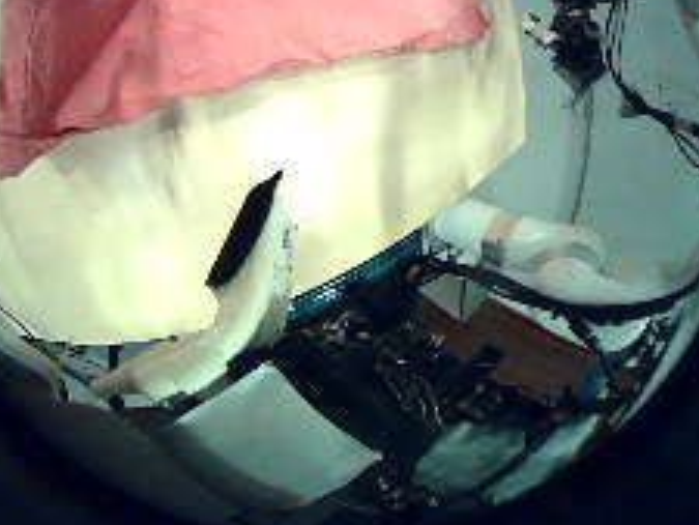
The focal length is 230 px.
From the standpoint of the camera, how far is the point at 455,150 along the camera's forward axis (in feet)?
1.162

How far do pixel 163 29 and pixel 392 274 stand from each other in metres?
0.514

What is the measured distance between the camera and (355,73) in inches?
7.68

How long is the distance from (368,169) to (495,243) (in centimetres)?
26.1

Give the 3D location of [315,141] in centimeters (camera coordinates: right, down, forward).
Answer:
(-3.5, -12.0, 22.1)

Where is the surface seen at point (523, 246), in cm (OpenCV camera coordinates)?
(26.6, 1.1, 34.7)

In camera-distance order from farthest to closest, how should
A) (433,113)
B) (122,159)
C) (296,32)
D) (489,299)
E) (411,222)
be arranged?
(489,299) > (411,222) > (433,113) > (122,159) > (296,32)

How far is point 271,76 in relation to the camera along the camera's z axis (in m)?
0.159

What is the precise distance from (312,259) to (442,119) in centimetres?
27.5

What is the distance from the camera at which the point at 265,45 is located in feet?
0.382

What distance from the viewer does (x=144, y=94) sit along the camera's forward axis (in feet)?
0.327

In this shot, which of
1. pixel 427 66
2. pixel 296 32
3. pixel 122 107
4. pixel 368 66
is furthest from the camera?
pixel 427 66

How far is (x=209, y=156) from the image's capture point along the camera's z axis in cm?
18.0

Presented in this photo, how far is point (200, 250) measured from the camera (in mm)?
233

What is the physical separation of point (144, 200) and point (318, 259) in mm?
207

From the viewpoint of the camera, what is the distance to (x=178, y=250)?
0.222 m

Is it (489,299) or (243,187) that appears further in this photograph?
(489,299)

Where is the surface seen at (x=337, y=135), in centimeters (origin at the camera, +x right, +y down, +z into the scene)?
(-1.2, -13.2, 22.9)

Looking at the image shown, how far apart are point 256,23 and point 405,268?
49.4 centimetres

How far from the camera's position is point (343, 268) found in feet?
1.148

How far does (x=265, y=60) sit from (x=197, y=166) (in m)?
0.117

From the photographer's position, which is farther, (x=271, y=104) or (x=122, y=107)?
(x=271, y=104)

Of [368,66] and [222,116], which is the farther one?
[368,66]
